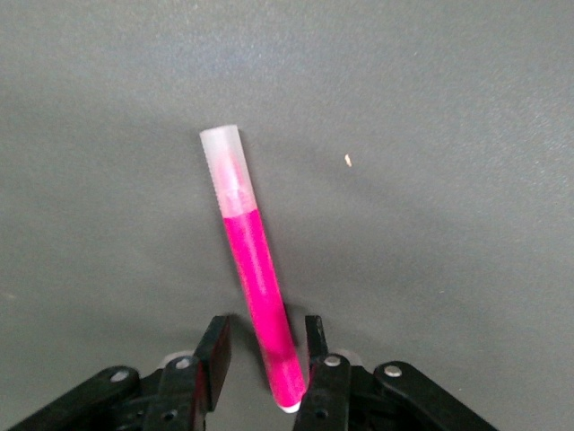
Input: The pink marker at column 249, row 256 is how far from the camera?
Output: 145 millimetres.
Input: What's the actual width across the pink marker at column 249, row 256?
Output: 15 millimetres.
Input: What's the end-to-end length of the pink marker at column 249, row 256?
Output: 133 millimetres.
